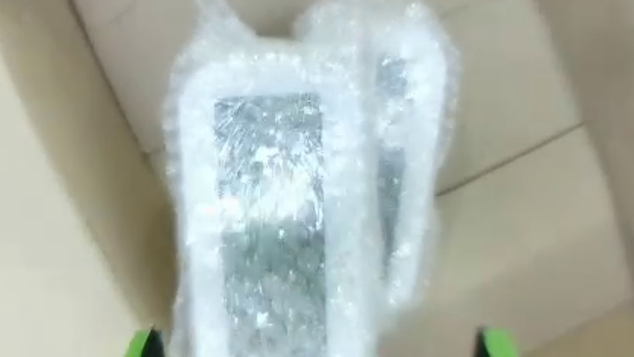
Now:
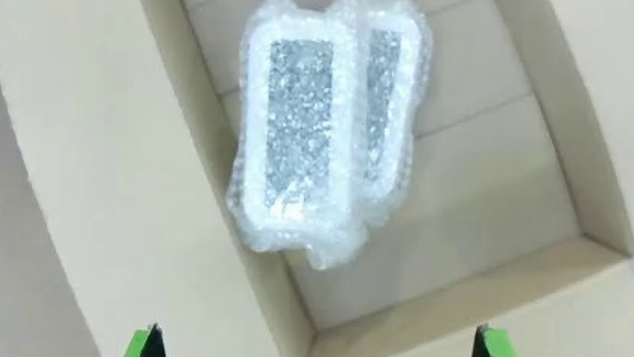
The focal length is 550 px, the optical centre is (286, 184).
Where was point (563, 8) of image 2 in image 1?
out of view
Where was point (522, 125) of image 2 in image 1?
[571, 167]
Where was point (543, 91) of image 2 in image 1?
[605, 125]
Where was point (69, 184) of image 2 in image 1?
out of view
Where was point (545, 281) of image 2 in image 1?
out of view
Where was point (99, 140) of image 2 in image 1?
out of view
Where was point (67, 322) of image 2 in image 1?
out of view
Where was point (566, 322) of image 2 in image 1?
out of view
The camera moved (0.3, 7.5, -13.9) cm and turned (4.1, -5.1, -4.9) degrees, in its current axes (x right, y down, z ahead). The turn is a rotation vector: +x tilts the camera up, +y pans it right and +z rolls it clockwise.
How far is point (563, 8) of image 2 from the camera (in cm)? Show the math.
In image 1: out of view, so can't triangulate
Depth by eye ~ 31.6 cm
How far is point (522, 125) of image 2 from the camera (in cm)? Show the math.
In image 1: (571, 167)
Lens distortion: too large to triangulate
Depth by eye ~ 42.5 cm
